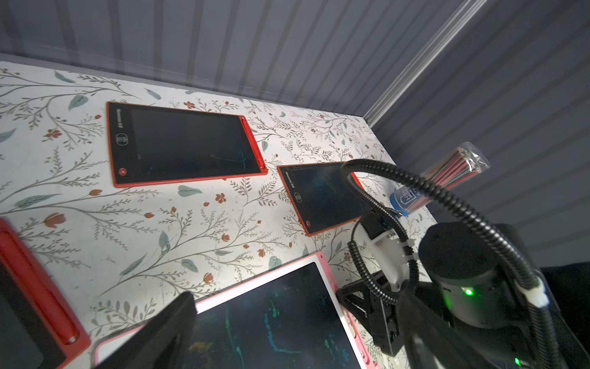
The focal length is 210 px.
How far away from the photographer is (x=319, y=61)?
0.53m

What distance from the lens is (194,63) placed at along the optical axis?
417 mm

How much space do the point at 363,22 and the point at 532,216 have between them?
60.9 centimetres

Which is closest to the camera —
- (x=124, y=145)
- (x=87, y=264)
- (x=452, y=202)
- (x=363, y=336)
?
(x=452, y=202)

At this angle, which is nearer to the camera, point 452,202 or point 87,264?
point 452,202

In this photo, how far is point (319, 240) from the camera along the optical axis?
0.37 metres

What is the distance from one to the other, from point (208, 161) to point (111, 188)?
12.8 centimetres

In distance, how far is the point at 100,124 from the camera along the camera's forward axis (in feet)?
0.95

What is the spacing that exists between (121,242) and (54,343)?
0.09 meters

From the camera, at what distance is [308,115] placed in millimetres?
587

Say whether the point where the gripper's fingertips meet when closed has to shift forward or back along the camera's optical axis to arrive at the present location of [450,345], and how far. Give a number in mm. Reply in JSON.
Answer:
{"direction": "back", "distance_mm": 31}

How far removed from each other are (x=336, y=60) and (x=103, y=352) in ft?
2.11

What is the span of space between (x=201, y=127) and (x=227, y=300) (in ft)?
0.89

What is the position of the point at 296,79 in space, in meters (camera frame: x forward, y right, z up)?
(0.550, 0.006, 0.258)

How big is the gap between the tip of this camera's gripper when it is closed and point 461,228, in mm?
164

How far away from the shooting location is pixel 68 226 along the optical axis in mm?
217

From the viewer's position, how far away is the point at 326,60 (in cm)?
53.8

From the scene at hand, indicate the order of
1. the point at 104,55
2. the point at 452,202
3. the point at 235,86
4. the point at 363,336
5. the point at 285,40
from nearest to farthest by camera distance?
the point at 452,202 < the point at 363,336 < the point at 104,55 < the point at 285,40 < the point at 235,86

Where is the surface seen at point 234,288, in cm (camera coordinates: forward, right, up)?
(25.8, -7.5, -12.3)

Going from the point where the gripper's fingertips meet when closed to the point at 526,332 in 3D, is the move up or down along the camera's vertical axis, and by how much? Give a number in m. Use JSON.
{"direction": "down", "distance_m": 0.049}

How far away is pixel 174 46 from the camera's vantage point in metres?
0.38

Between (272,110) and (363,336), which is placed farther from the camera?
(272,110)

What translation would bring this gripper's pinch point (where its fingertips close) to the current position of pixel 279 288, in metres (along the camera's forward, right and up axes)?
(0.190, -0.022, -0.085)

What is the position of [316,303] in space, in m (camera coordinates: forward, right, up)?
(0.300, 0.032, -0.163)

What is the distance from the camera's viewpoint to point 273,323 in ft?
0.85

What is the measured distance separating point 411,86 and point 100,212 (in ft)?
2.81

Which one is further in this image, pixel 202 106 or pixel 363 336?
pixel 202 106
